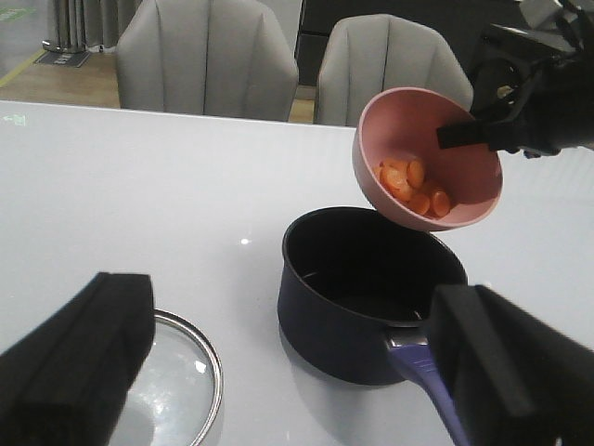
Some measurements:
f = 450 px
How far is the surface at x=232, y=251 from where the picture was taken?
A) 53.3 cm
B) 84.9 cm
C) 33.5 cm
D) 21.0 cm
A
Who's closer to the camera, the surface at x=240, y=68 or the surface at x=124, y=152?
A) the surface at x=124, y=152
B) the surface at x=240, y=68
A
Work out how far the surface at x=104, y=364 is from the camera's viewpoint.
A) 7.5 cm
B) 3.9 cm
A
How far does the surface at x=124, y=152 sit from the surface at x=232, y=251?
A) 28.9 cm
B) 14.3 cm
A
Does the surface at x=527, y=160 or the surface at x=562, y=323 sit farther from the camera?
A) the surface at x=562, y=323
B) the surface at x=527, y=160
B
